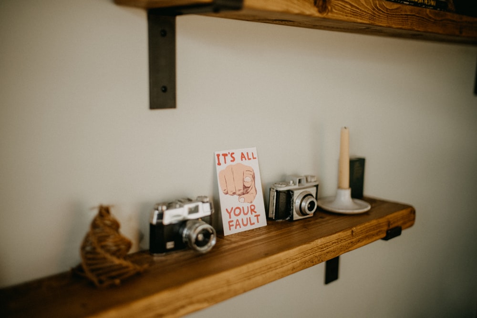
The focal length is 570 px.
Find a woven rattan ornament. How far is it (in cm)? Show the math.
Pixel: (107, 252)
Edges: (99, 206), (111, 283)
Span in pixels = sqrt((111 - 99)^2 + (283 - 206)^2) = 78 px
Physical span: about 11.1 cm
Distance from the camera = focal length * physical span / span in pixels = 570 * 11.1 / 78 = 81.1 cm
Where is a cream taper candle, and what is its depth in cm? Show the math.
Pixel: (344, 159)
Edges: (343, 188), (345, 127)
Span in pixels = sqrt((345 - 343)^2 + (188 - 127)^2) = 61 px
Physical span: about 12.0 cm
Distance from the camera = focal length * physical span / span in pixels = 570 * 12.0 / 61 = 112.1 cm
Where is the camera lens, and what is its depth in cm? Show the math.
Pixel: (199, 235)
Edges: (185, 225), (213, 246)
Span in pixels = sqrt((213 - 185)^2 + (246 - 225)^2) = 35 px
Physical span: about 5.3 cm
Distance from the camera = focal length * physical span / span in pixels = 570 * 5.3 / 35 = 86.3 cm
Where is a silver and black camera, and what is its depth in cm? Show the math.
Pixel: (182, 226)
Edges: (149, 234), (211, 219)
Span in pixels = sqrt((211 - 149)^2 + (234 - 219)^2) = 64 px
Physical span: about 9.9 cm
Distance from the camera = focal length * physical span / span in pixels = 570 * 9.9 / 64 = 88.2 cm
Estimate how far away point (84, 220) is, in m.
0.852
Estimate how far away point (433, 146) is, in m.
1.482
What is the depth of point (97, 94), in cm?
84.2
